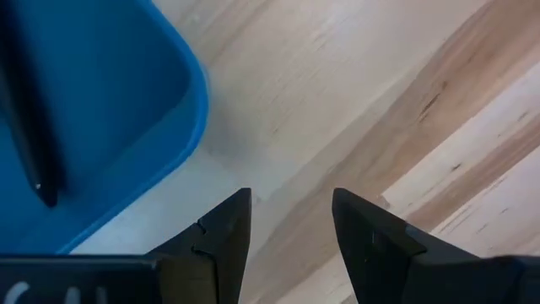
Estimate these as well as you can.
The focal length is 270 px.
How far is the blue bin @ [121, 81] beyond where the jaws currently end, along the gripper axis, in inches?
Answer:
Approximately 1.0 inches.
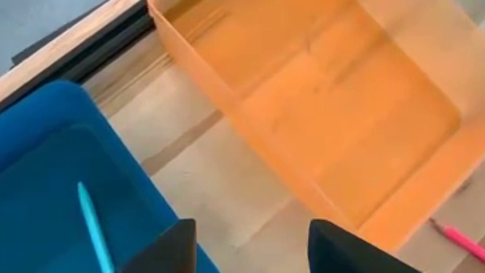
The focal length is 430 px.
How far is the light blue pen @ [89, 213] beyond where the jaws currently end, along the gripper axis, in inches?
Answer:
Approximately 7.9 inches.
